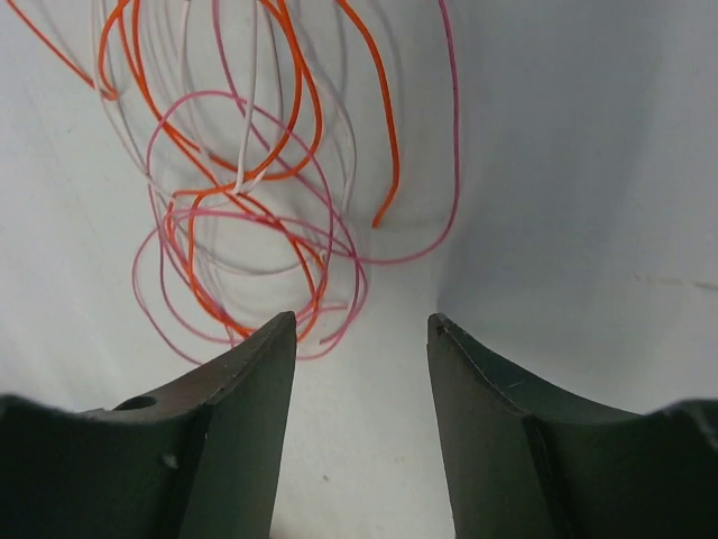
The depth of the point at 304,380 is 214 mm.
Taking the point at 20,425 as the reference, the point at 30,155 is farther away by 215 mm.
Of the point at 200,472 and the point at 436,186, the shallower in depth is the point at 200,472.
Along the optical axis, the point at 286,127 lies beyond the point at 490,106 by 36 mm.
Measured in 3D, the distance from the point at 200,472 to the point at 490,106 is 110 mm.
